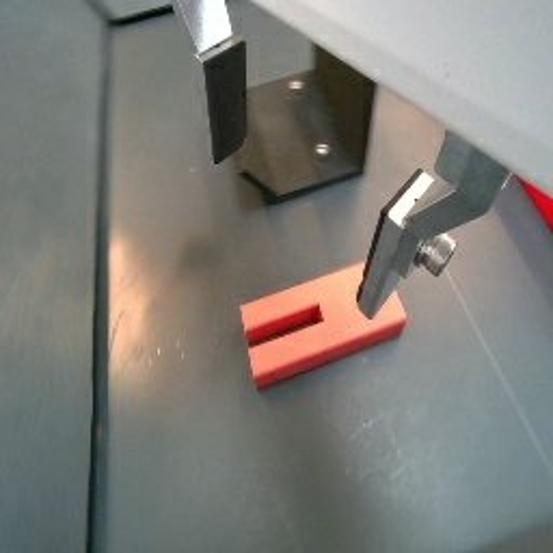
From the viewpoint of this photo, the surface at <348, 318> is 21.5 cm away.
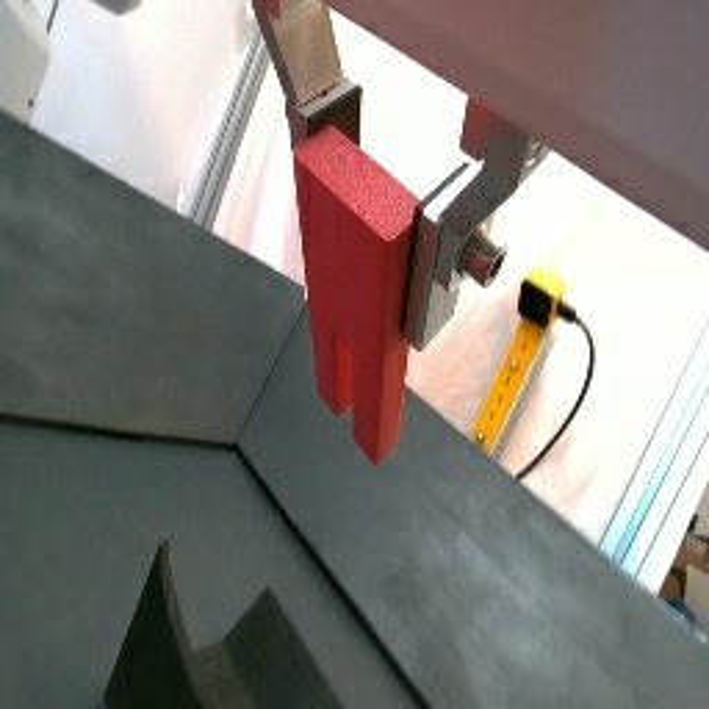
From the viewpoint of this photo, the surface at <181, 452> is 46.5 cm away.
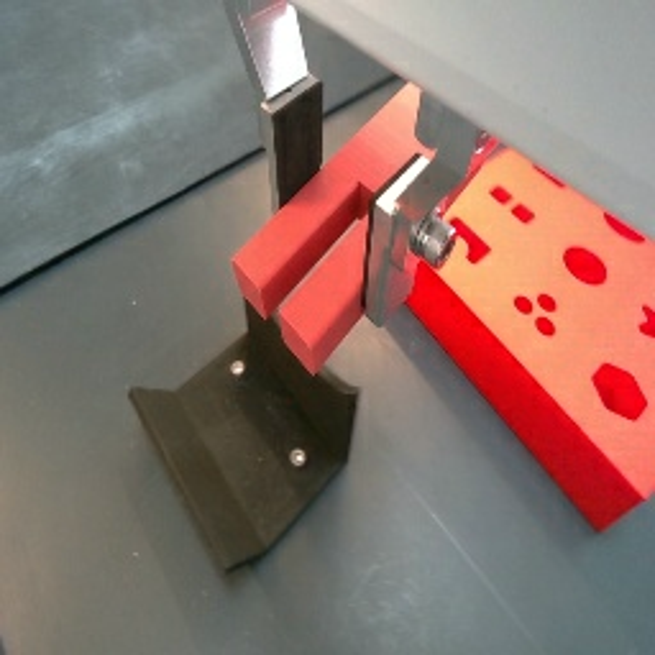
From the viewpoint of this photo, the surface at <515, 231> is 35.5 cm away.
